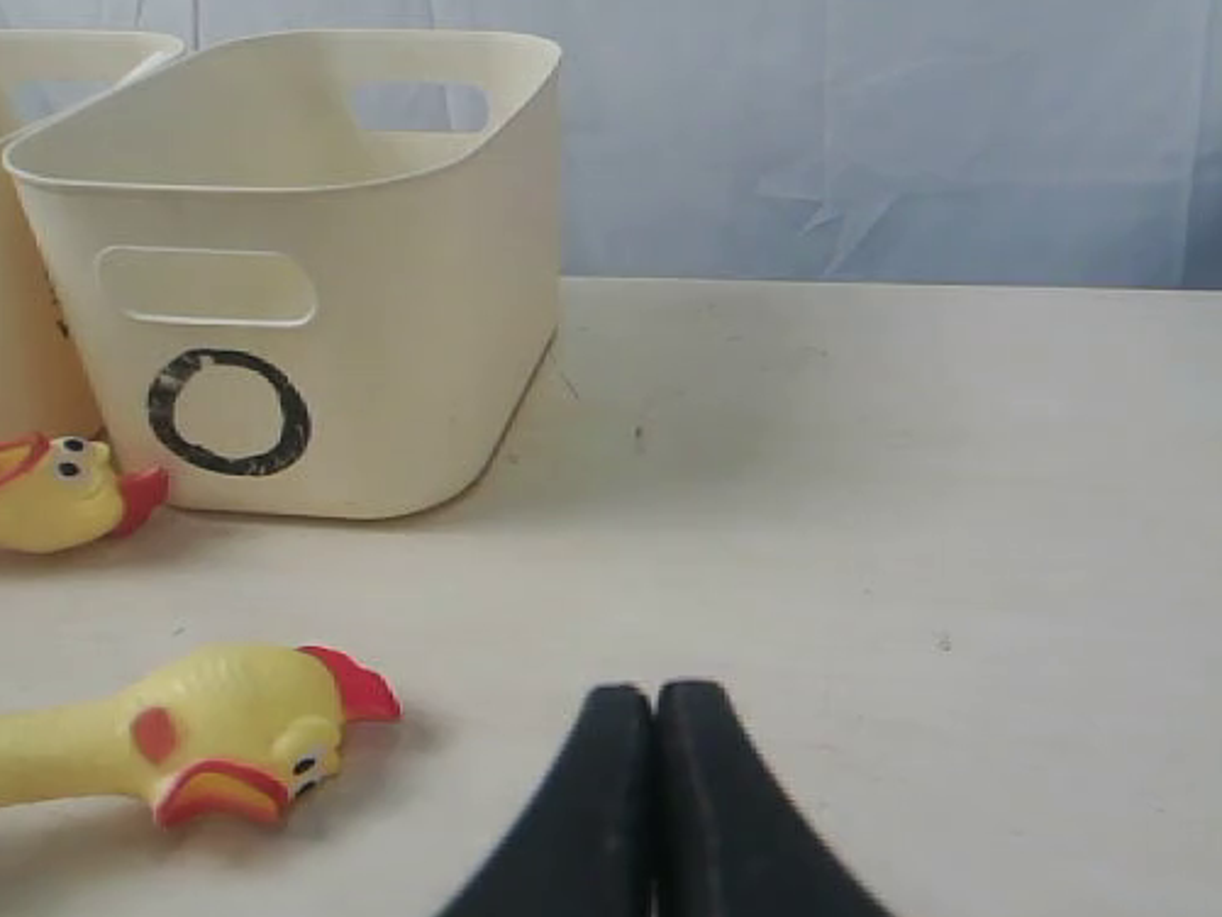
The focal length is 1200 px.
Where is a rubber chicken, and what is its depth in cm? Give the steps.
Position in the image: (37, 493)
Edge pixels: (23, 440), (23, 549)
Size in the image = 549 − 440 = 109 px
Real size ≈ 4.3 cm
Depth = focal length × real size / size in the image = 1200 × 4.3 / 109 = 47.3 cm
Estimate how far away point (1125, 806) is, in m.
0.355
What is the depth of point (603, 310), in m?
0.660
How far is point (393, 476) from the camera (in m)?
0.474
